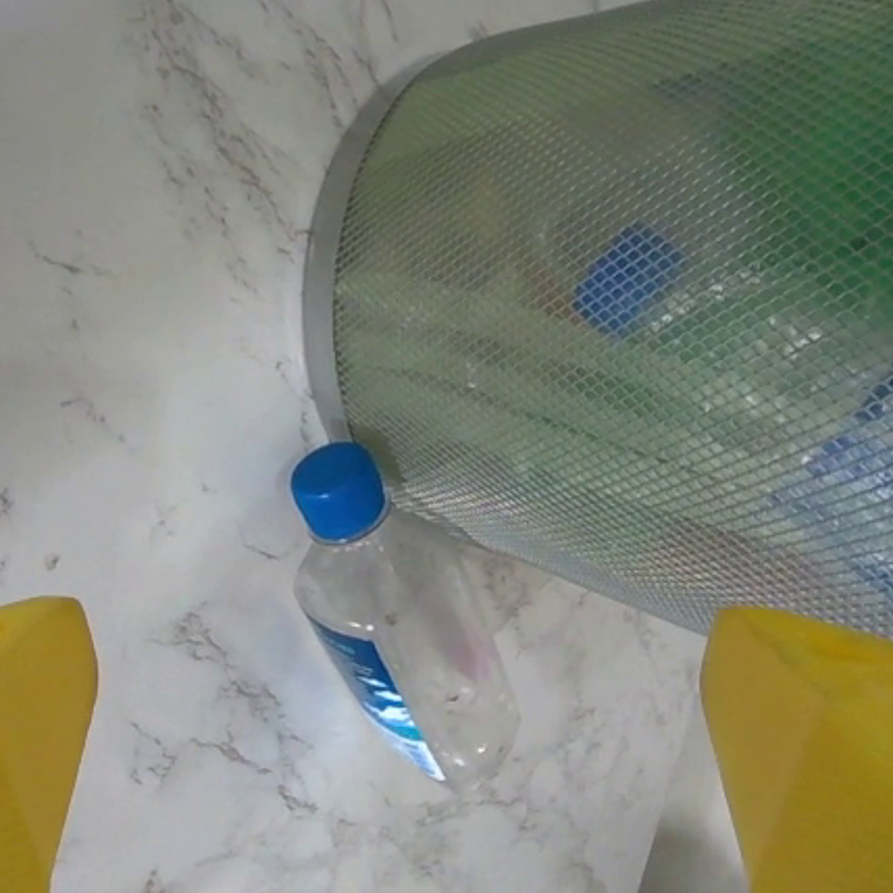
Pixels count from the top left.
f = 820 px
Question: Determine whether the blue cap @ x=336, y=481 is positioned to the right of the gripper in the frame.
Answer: no

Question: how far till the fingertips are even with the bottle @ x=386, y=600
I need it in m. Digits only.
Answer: 0.141

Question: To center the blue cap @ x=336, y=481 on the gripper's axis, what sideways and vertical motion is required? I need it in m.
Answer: 0.022 to the left, then 0.090 down

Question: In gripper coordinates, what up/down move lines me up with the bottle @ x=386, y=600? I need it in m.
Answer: 0.130 down

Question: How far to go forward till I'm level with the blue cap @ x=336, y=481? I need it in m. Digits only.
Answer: 0.156

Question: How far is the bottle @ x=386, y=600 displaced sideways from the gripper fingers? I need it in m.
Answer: 0.005 to the left

